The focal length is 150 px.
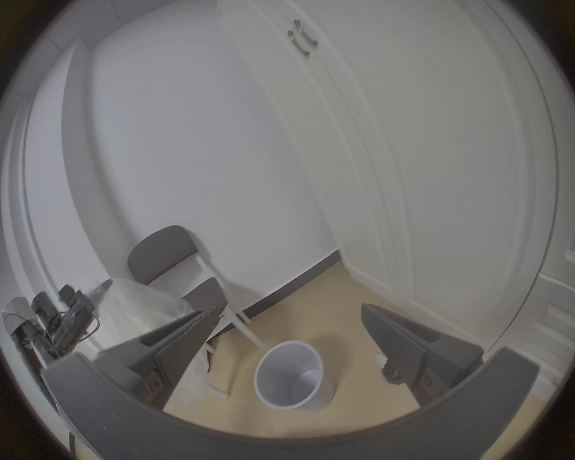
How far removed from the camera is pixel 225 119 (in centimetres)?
72.2

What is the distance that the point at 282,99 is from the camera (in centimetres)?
49.8

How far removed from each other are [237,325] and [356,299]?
0.616 metres

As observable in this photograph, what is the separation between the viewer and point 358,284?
848 millimetres

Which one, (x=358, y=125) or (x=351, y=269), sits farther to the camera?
(x=351, y=269)

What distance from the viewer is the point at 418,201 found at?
0.286 meters

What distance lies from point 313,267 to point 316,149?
0.776 metres

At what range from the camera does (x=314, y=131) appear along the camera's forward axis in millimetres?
472

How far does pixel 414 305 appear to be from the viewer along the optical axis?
0.442 m

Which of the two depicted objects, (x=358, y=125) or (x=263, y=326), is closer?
(x=358, y=125)

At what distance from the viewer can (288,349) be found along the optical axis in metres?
0.466

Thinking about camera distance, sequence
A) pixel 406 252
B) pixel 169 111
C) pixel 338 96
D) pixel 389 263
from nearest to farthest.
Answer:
pixel 338 96, pixel 406 252, pixel 389 263, pixel 169 111

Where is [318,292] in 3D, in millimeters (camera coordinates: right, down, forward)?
(197, 397, 942)

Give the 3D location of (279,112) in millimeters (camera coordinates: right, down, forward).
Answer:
(-36, -516, 573)

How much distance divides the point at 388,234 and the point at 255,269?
30.00 inches

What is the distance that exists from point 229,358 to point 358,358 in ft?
2.360

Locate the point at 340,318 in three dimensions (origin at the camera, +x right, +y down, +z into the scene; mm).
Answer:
(270, 449, 702)

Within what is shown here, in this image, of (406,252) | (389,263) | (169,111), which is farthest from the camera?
(169,111)

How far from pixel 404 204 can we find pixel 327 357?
0.667 metres

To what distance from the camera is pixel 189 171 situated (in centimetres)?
71.9

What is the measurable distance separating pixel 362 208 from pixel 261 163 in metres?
0.618

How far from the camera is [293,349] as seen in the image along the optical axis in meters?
0.464
